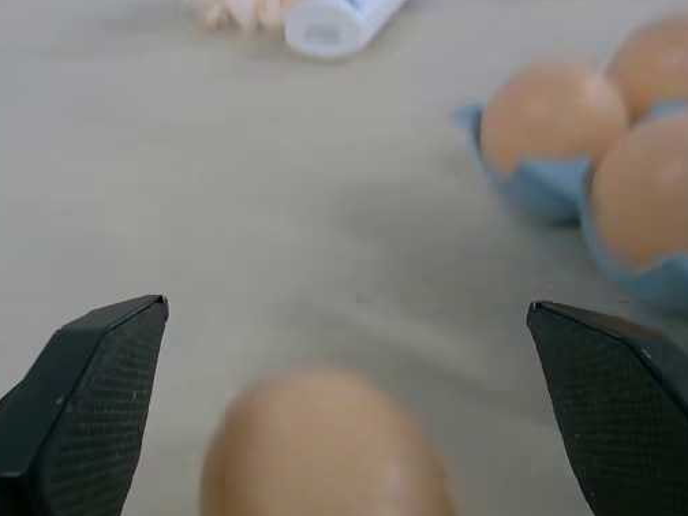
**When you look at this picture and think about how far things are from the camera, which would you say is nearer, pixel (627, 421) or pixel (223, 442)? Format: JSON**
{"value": "pixel (627, 421)"}

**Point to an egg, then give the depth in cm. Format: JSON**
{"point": [329, 493], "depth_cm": 8}

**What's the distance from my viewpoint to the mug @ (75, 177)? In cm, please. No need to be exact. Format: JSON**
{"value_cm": null}

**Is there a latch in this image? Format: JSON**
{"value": false}

